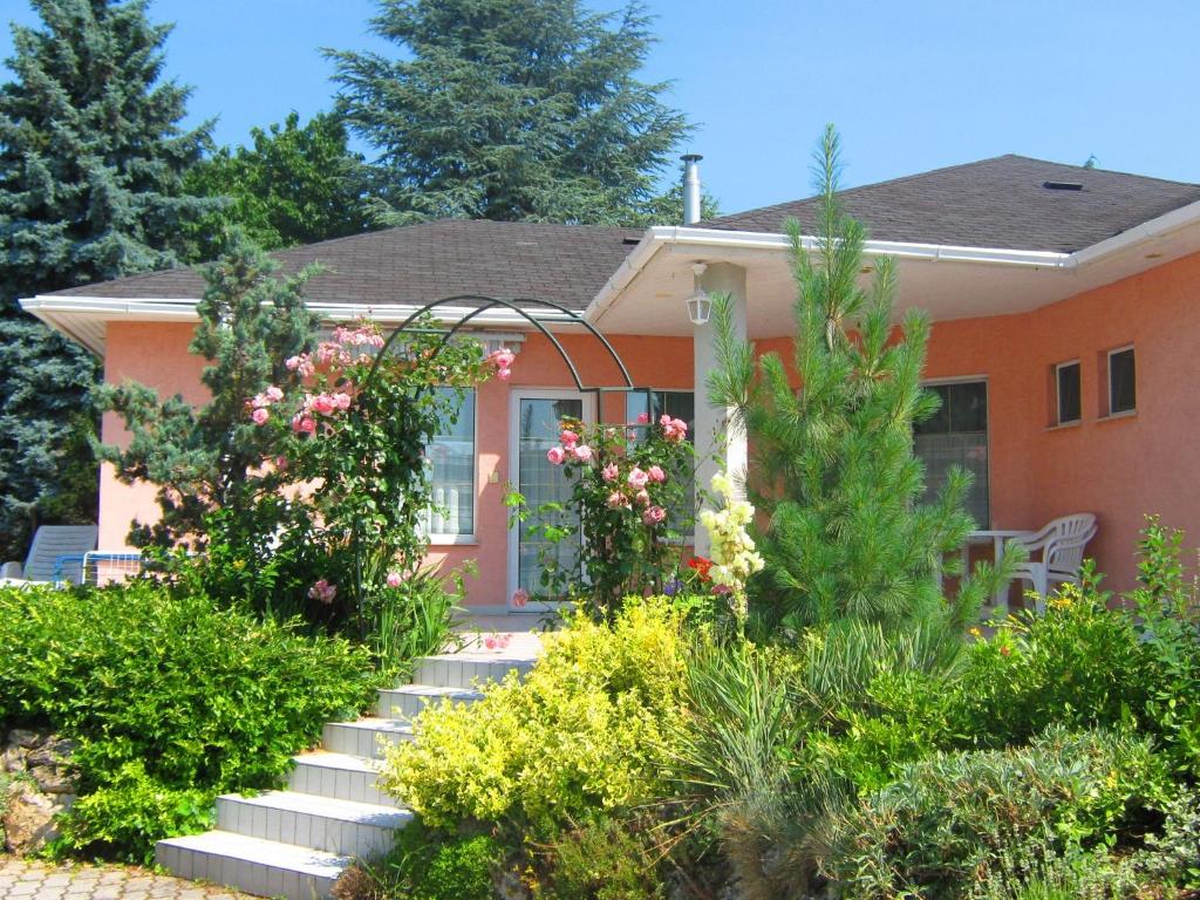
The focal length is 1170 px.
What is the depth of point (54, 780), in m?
6.85
